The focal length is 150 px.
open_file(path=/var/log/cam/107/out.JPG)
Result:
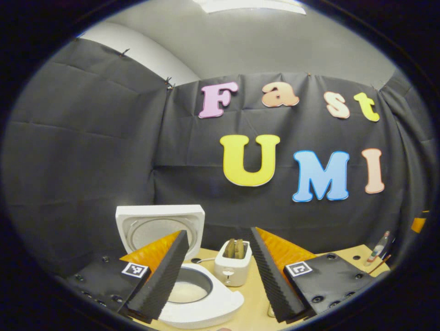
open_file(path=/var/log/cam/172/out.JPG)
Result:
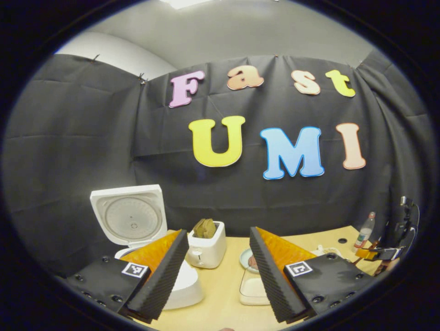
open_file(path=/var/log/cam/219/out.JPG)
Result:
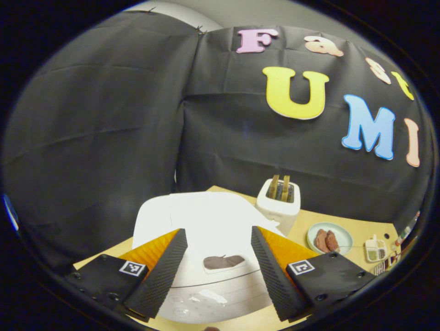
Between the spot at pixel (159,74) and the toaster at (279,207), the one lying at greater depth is the spot at pixel (159,74).
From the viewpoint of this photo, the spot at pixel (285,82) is 58.9cm away.
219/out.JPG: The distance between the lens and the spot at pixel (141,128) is 69.6cm.
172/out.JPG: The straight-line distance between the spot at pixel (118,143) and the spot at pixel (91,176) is 36.2cm.
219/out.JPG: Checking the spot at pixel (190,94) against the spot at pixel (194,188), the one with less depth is the spot at pixel (190,94).
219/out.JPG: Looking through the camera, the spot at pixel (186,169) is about 101.1cm away.
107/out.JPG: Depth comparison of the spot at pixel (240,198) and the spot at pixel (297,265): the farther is the spot at pixel (240,198).
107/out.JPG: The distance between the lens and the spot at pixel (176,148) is 101.3cm.
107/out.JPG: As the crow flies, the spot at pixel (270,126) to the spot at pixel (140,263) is 92.5cm.
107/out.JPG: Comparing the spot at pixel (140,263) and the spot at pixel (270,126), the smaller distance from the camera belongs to the spot at pixel (140,263).
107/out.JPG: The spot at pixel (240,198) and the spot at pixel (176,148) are 58.7cm apart.
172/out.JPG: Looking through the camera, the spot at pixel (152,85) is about 105.9cm away.
